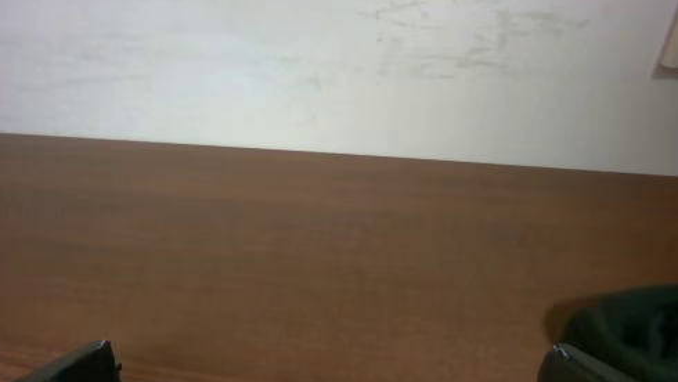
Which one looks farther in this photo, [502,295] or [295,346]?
[502,295]

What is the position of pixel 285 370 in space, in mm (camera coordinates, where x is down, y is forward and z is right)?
(123, 304, -37)

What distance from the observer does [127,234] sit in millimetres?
446

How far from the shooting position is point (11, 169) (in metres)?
0.56

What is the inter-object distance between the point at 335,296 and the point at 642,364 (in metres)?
0.22

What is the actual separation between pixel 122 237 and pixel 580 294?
43.0 centimetres

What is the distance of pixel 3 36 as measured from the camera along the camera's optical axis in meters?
0.61

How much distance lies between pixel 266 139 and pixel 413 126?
0.21m

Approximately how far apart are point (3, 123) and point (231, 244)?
484 mm

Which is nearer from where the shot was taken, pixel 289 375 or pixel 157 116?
pixel 289 375

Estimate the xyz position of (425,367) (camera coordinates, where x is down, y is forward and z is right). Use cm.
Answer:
(12.3, 31.0, 6.0)

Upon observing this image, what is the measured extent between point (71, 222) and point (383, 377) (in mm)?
363

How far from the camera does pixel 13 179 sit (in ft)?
1.77

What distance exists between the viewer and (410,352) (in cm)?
32.3

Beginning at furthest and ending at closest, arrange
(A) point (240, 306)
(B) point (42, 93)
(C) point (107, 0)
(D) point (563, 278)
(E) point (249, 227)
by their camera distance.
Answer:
(B) point (42, 93) → (C) point (107, 0) → (E) point (249, 227) → (D) point (563, 278) → (A) point (240, 306)

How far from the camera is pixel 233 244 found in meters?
0.44

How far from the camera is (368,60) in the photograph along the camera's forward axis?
0.59 metres

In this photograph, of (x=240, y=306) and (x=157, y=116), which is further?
(x=157, y=116)

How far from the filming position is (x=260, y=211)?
49.6 centimetres

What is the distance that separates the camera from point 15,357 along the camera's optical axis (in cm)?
30.7

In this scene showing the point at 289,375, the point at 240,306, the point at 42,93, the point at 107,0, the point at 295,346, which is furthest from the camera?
the point at 42,93

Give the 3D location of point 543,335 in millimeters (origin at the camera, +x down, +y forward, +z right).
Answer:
(111, 343, 156)

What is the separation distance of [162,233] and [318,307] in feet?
0.63
